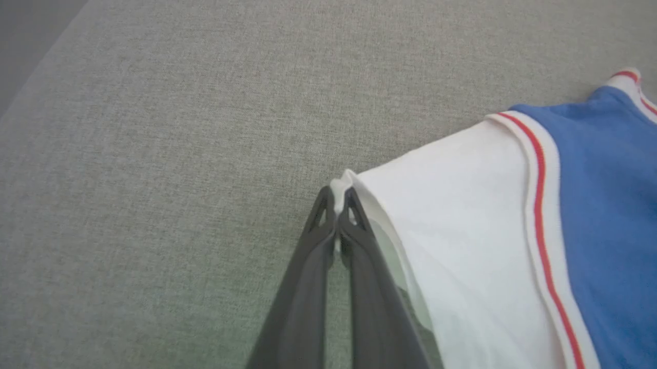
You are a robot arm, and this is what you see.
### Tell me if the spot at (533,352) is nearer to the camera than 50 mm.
No.

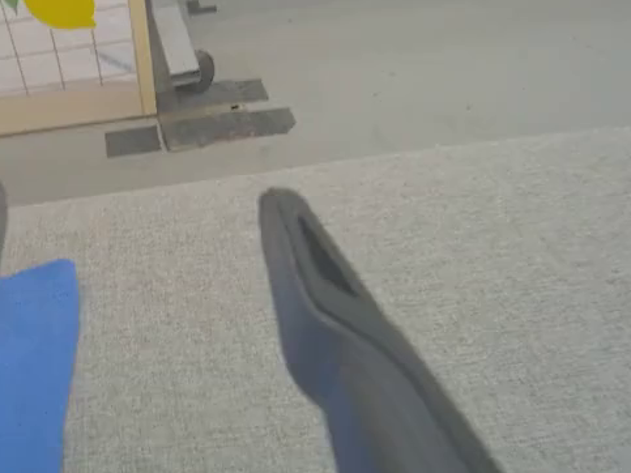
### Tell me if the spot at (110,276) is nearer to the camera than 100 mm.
No.

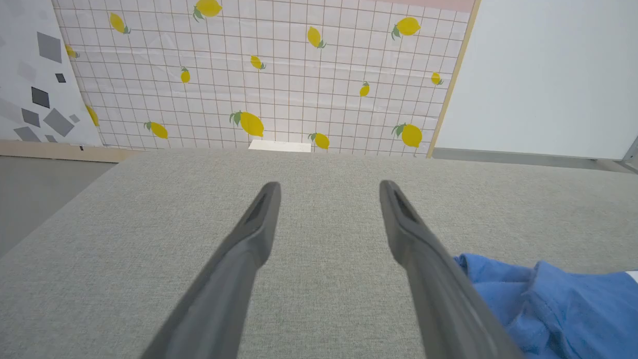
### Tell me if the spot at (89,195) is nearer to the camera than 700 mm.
Yes.

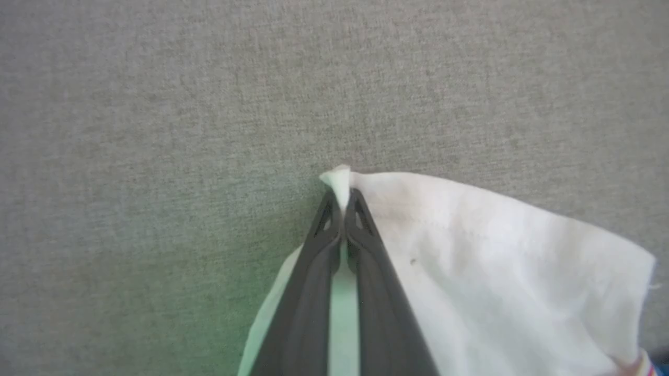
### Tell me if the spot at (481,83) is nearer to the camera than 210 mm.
Yes.

